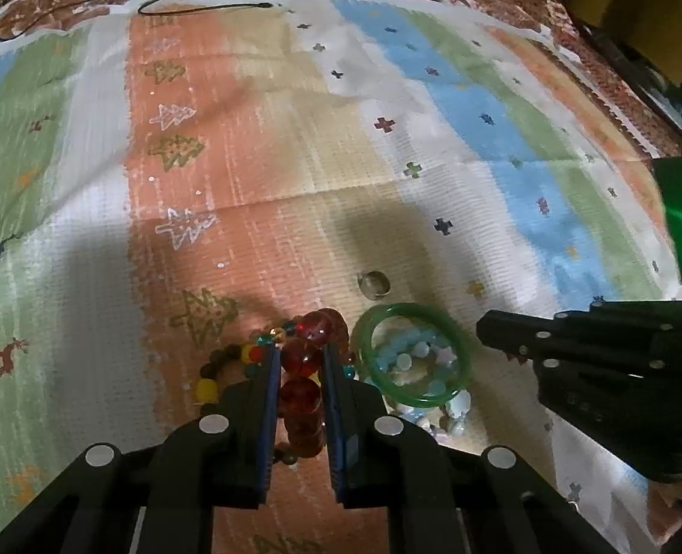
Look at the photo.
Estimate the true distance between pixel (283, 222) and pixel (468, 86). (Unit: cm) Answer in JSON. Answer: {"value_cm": 33.6}
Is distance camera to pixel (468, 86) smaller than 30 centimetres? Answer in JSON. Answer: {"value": false}
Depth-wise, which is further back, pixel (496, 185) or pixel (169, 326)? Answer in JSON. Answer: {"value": "pixel (496, 185)"}
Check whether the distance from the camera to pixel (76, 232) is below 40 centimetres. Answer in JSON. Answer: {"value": true}
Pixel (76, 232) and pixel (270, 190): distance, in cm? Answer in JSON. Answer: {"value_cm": 14.8}
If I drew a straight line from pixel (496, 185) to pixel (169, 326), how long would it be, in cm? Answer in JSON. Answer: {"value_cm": 30.3}
